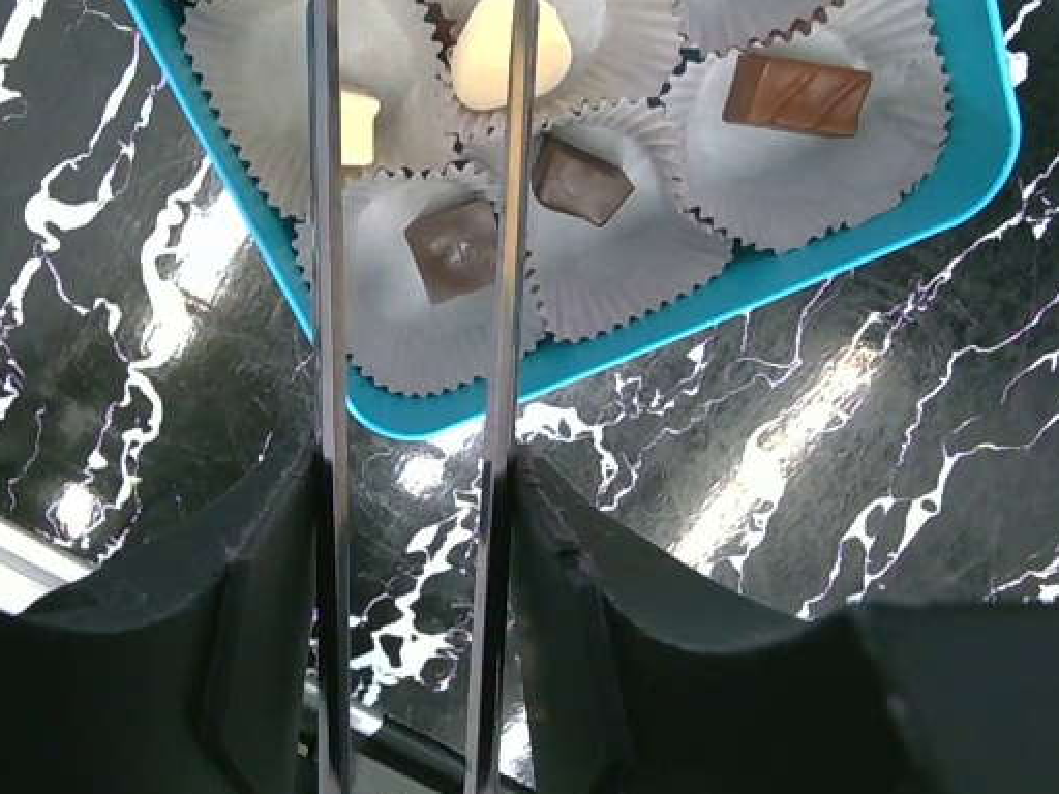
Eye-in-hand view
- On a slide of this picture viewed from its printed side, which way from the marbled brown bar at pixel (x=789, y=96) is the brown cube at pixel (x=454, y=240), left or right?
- Left
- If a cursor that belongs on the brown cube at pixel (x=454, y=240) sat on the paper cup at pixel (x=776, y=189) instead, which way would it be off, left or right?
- Right
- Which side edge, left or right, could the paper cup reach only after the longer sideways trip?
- Left
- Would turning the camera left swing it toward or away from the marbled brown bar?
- Away from
